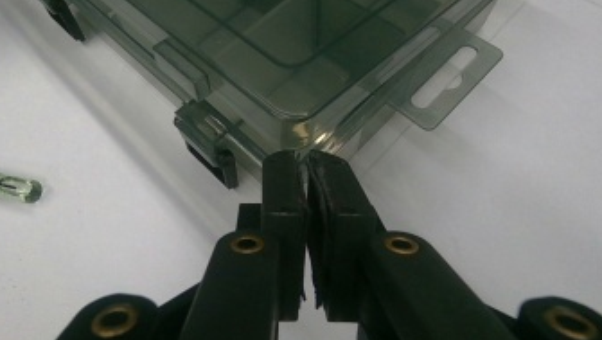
1. the depth at point (33, 35)? Tell me briefly.
Point (33, 35) appears at a camera distance of 7.8 in.
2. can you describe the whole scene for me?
a see-through plastic case with dark latches and a hanging tab sits on a plain white surface. a black gripper with brass-coloured rings at its joints reaches in from the bottom, its jaws almost shut near the case's corner. part of a small, clear, tube-like object shows at the left edge.
3. How much distance separates the camera from the box located at (277, 20)? Tell me briefly.
The depth of the box located at (277, 20) is 5.7 in.
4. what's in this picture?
a black gripper in front of a clear plastic case with dark latches on a white surface, with a small clear glassy object off to the left.
5. Please compute the straight-line distance between the box located at (277, 20) and the black latch located at (211, 152). Use a full sentence.
The distance from the box located at (277, 20) to the black latch located at (211, 152) is 2.2 in.
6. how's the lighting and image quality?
it's a bit dim and grainy, but the main things are still easy to make out.
7. Give me the direct distance from point (193, 101) to point (450, 107). Use a full sentence.
Measured in 3D, the distance from point (193, 101) to point (450, 107) is 3.4 in.
